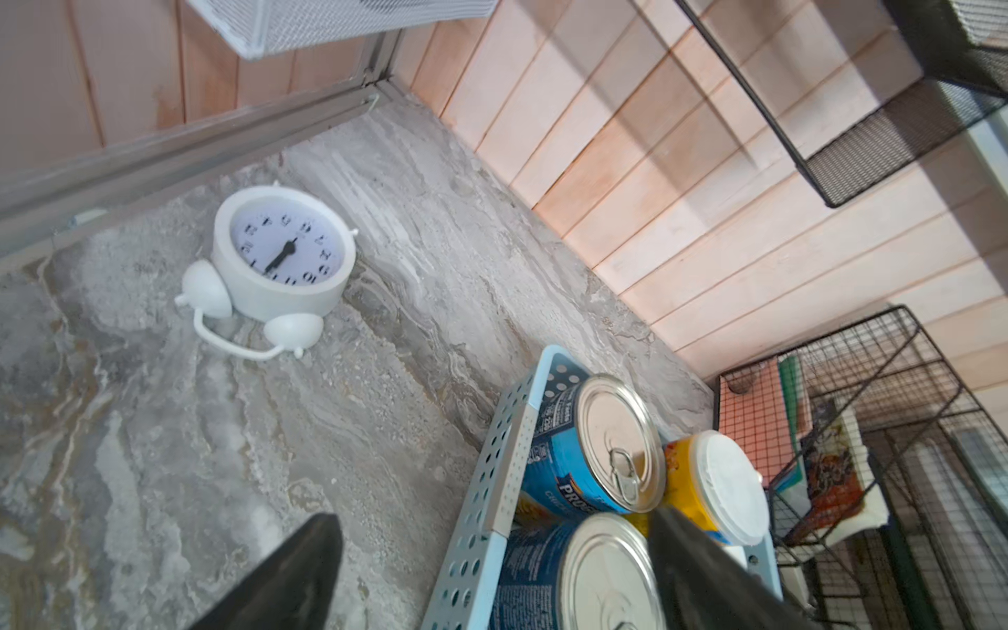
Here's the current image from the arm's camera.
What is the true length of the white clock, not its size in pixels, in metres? Roughly 0.116 meters.
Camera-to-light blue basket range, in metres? Roughly 0.191 meters.
